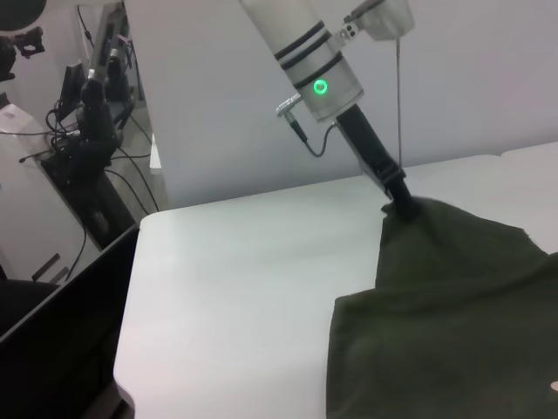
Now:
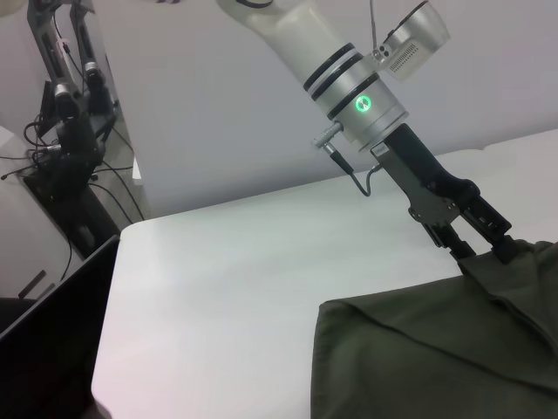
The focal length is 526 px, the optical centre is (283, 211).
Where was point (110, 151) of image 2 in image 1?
[126, 138]
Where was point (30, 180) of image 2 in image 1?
[48, 164]
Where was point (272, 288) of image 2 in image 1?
[289, 282]
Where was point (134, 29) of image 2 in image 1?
[162, 21]
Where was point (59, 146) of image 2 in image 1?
[78, 132]
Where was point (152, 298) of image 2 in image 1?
[171, 287]
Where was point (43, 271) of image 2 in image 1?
[57, 255]
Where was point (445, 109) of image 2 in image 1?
[464, 111]
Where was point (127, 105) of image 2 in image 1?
[152, 96]
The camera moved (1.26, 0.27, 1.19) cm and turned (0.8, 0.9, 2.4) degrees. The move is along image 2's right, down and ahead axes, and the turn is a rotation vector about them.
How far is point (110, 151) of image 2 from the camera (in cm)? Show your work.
Same point in image 1: (126, 138)
Lens distortion: small
Without the rotation = (126, 138) rotated by (-0.8, -0.9, -2.4) degrees = (114, 152)
Parallax in x = 114 − 110 = 4 px, too small to triangulate
Depth ≈ 220.0 cm
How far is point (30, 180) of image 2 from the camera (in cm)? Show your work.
Same point in image 1: (48, 164)
Lens distortion: small
Without the rotation = (48, 164) rotated by (-0.8, -0.9, -2.4) degrees = (37, 181)
Parallax in x = 37 − 30 = 7 px, too small to triangulate
Depth ≈ 177.0 cm
